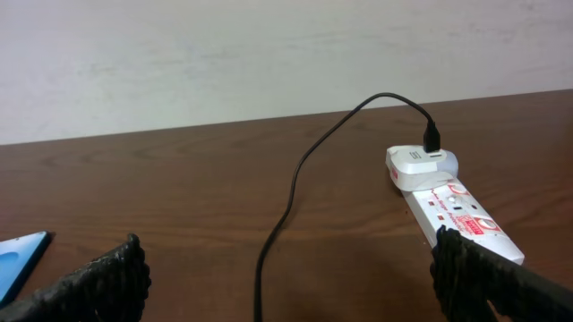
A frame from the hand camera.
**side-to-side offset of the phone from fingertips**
319 mm to the left

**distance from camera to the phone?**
351 mm

